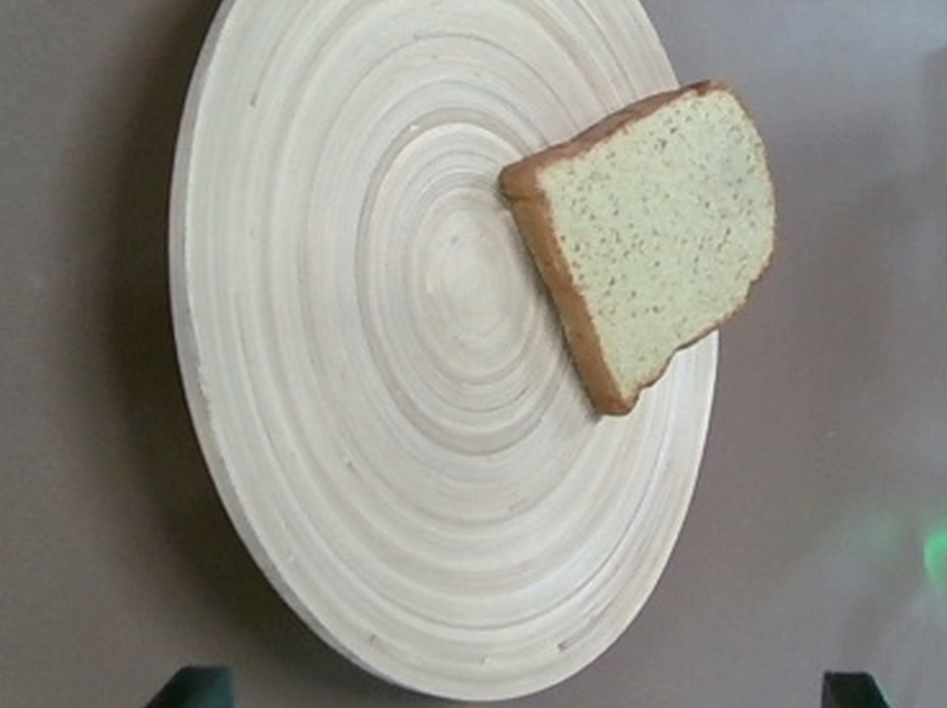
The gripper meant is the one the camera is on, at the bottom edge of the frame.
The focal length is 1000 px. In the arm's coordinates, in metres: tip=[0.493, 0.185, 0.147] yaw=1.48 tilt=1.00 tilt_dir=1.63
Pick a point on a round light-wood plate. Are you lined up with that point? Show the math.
Round light-wood plate: at (468, 529)
Where the gripper would land if it went straight down: (42, 586)
Error right in the picture ≈ 0.148 m
Error up in the picture ≈ -0.008 m, after correcting for the viewing angle (in raw pixels, the point is above the landing spot)
Picture right, in the arm's axes = (cos(yaw), sin(yaw)) = (cos(1.48), sin(1.48)) = (0.091, 0.996)
Picture up, in the arm's axes = (-sin(yaw), cos(yaw)) = (-0.996, 0.091)
Move = error right × picture right + error up × picture up = 0.148 × (0.091, 0.996) + (-0.008) × (-0.996, 0.091) = (0.021, 0.147) m
New position = tip + move = (0.493, 0.185) + (0.021, 0.147) = (0.514, 0.332) m
Length of the move = √(0.021² + 0.147²) = 0.148 m
Lined up (within 0.02 m)? 0.148 ≥ 0.02, so no
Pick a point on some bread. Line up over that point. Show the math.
Bread: at (645, 216)
Where the gripper would land if it went straight down: (42, 586)
Error right in the picture ≈ 0.244 m
Error up in the picture ≈ 0.116 m
Picture right, in the arm's axes = (cos(yaw), sin(yaw)) = (cos(1.48), sin(1.48)) = (0.091, 0.996)
Picture up, in the arm's axes = (-sin(yaw), cos(yaw)) = (-0.996, 0.091)
Move = error right × picture right + error up × picture up = 0.244 × (0.091, 0.996) + 0.116 × (-0.996, 0.091) = (-0.093, 0.254) m
New position = tip + move = (0.493, 0.185) + (-0.093, 0.254) = (0.400, 0.439) m
Length of the move = √((-0.093)² + 0.254²) = 0.270 m
Lined up before moving (within 0.02 m)? 0.270 ≥ 0.02, so no
